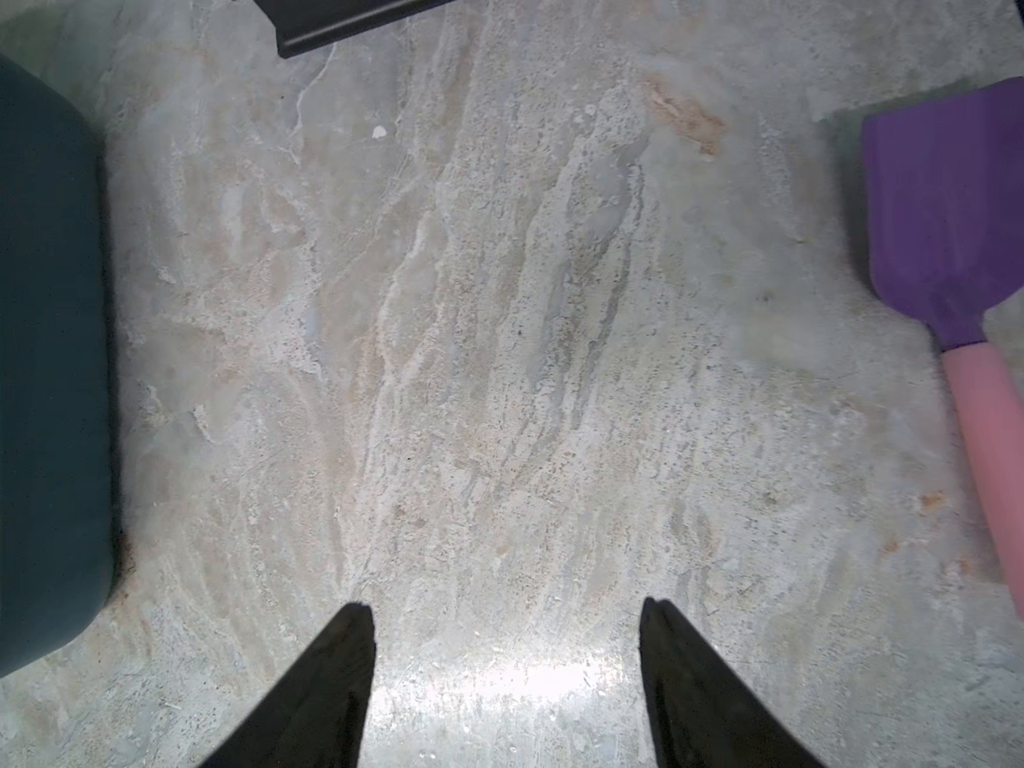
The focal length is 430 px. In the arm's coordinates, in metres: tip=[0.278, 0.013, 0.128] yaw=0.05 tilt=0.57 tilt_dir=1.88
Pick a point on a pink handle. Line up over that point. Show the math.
Pink handle: pixel (987, 398)
Where the gripper would land: (538, 510)
Error right in the picture ≈ 0.181 m
Error up in the picture ≈ 0.051 m
Picture right, in the arm's axes = (cos(yaw), sin(yaw)) = (cos(0.05), sin(0.05)) = (0.999, 0.050)
Picture up, in the arm's axes = (-sin(yaw), cos(yaw)) = (-0.050, 0.999)
Move = error right × picture right + error up × picture up = 0.181 × (0.999, 0.050) + 0.051 × (-0.050, 0.999) = (0.178, 0.060) m
New position = tip + move = (0.278, 0.013) + (0.178, 0.060) = (0.456, 0.073) m
Distance to move = √(0.178² + 0.060²) = 0.188 m
Lined up before the move (within 0.02 m)? 0.188 ≥ 0.02, so no
